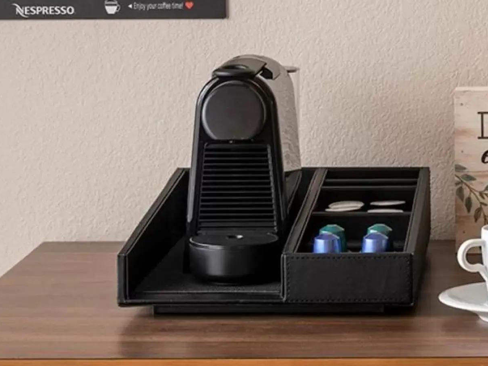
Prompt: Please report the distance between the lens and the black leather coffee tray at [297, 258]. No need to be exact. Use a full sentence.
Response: Seen from the camera, the black leather coffee tray at [297, 258] lies at a depth of 186 cm.

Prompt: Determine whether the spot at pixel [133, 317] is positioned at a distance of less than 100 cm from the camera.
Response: No.

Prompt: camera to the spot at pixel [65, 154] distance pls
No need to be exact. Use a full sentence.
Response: The depth at the spot at pixel [65, 154] is 220 cm.

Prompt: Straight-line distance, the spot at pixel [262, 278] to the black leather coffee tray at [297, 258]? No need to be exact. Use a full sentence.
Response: The distance from the spot at pixel [262, 278] to the black leather coffee tray at [297, 258] is 7 cm.

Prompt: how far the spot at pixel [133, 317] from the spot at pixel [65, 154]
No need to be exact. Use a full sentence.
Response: The real-world distance between the spot at pixel [133, 317] and the spot at pixel [65, 154] is approximately 38 cm.

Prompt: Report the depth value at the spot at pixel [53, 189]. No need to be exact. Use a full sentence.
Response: The spot at pixel [53, 189] is at a depth of 221 cm.

